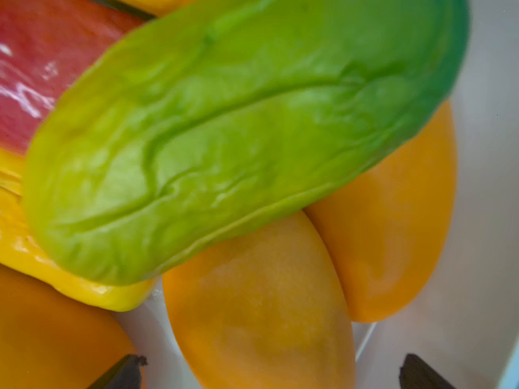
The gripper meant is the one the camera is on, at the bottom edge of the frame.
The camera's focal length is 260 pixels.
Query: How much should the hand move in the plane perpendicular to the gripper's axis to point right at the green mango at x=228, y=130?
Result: 0.4 in to the left, then 3.1 in up
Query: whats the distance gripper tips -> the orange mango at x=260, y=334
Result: around 0.4 in
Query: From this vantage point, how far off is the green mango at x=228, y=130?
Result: around 2.2 in
